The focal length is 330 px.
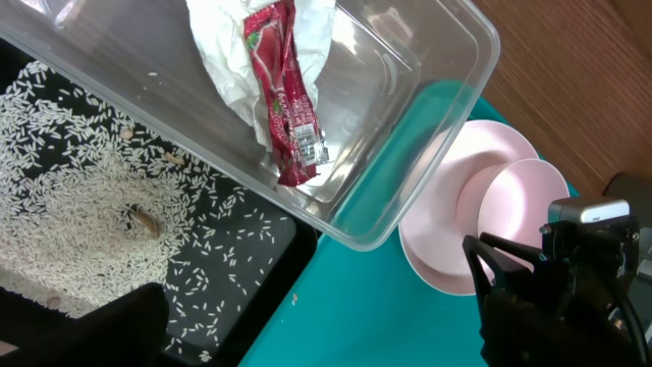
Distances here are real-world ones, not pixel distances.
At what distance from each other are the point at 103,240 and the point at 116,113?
103 mm

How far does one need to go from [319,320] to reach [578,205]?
0.243 meters

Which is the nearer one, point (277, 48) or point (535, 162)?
point (277, 48)

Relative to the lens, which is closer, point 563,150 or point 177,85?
point 177,85

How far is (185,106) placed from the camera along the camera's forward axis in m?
0.272

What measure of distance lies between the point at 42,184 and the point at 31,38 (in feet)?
0.347

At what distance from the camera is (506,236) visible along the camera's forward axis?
377 mm

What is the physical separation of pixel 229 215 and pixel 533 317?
10.14 inches

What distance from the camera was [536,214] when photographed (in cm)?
36.2

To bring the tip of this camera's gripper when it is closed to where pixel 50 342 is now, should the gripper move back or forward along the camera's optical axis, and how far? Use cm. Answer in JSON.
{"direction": "back", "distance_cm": 3.5}

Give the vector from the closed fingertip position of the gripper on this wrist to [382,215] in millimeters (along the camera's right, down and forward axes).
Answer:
(39, -12, 138)

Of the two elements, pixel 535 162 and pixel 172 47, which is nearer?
pixel 172 47

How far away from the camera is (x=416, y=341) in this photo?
0.369 m

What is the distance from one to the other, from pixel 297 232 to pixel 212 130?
12.0 cm

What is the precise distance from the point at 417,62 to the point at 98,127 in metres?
0.281

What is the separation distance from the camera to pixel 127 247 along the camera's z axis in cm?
27.4

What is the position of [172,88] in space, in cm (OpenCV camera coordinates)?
(-12.6, -7.8, 26.8)

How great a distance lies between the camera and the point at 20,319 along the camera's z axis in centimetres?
25.8

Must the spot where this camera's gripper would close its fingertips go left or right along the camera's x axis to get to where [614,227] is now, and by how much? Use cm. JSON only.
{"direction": "right", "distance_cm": 17.5}

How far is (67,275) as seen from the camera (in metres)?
0.264

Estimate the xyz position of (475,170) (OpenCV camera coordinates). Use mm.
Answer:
(158, -15, 353)

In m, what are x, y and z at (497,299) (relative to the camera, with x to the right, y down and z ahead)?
(0.046, 0.031, 0.089)

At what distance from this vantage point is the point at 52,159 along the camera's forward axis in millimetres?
251

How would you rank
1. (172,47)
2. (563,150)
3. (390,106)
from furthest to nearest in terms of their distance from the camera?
(563,150) > (390,106) > (172,47)

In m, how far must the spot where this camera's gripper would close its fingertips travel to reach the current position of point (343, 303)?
0.258

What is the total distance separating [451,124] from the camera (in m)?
0.230

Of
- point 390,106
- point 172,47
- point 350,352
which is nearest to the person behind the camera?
point 172,47
